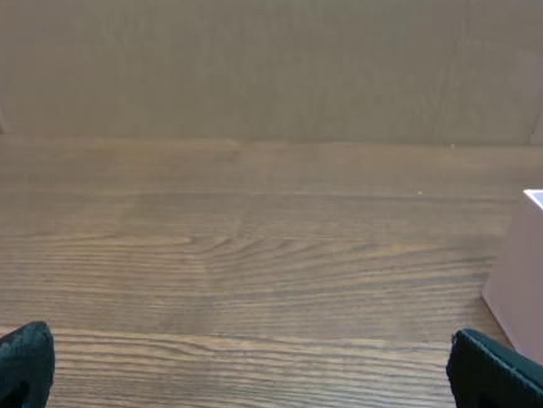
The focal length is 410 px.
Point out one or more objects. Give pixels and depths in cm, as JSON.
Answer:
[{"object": "brown cardboard wall", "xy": [254, 50], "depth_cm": 54.3}]

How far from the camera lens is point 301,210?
17.69 inches

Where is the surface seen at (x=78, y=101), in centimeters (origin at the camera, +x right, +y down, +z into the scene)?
(-28.5, -15.2, 58.2)

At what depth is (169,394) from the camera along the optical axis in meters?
0.260

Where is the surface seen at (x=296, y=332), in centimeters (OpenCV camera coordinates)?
(1.8, 9.7, 30.7)

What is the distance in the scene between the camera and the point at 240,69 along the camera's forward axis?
21.92 inches

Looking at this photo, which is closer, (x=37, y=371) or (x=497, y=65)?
(x=37, y=371)

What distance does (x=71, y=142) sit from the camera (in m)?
0.593

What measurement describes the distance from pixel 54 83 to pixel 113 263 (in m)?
0.349

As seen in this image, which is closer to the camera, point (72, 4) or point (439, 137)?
point (72, 4)

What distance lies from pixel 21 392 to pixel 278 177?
446mm

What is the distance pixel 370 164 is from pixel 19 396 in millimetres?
513

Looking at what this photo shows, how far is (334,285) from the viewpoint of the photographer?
352 mm

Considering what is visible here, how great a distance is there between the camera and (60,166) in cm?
52.6

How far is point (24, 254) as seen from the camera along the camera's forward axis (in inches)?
14.67

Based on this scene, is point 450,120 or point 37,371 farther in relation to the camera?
point 450,120

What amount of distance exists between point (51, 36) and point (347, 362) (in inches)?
21.64

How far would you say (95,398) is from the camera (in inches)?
10.05
